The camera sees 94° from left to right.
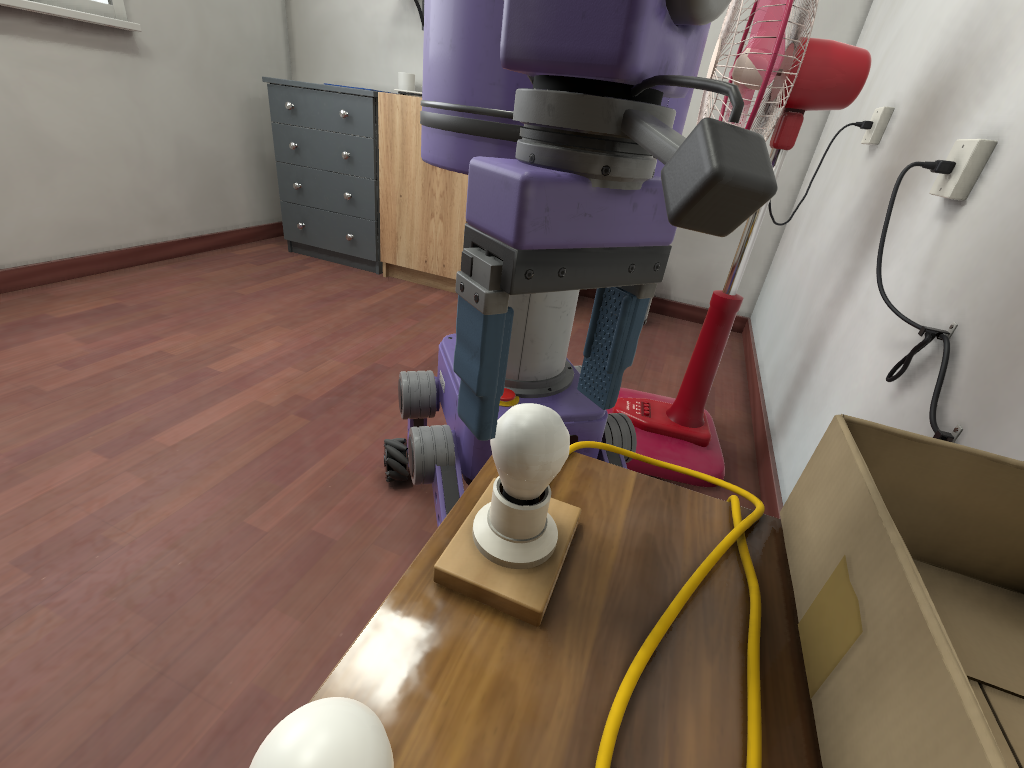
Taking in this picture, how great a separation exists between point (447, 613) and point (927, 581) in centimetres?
35.9

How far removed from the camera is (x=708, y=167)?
135mm

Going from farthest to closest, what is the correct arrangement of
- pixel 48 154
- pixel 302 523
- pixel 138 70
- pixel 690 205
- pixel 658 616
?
pixel 138 70
pixel 48 154
pixel 302 523
pixel 658 616
pixel 690 205

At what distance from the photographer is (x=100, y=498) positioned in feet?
3.182

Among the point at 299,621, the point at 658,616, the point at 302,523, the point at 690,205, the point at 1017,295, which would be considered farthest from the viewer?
the point at 302,523

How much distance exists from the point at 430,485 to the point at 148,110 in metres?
2.128

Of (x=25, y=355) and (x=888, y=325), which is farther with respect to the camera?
(x=25, y=355)

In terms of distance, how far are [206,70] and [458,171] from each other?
242.3 centimetres

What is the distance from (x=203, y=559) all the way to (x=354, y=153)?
6.185ft

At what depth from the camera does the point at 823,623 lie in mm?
279

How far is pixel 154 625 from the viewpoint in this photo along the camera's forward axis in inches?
29.98

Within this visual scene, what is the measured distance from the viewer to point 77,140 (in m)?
1.814

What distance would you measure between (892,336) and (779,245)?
146.9cm

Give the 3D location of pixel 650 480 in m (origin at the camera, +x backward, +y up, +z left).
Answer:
(-0.434, -0.088, -0.126)

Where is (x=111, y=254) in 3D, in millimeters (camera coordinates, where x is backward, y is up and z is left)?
(-2017, 549, 1698)

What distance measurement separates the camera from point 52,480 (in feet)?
3.267

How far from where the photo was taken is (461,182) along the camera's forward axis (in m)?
2.023

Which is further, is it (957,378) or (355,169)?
(355,169)

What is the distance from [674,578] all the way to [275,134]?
104.52 inches

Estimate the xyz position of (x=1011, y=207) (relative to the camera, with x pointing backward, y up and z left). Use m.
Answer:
(-0.595, 0.221, -0.624)

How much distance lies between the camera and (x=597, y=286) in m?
0.229

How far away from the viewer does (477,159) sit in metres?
0.211

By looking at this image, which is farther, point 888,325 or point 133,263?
point 133,263
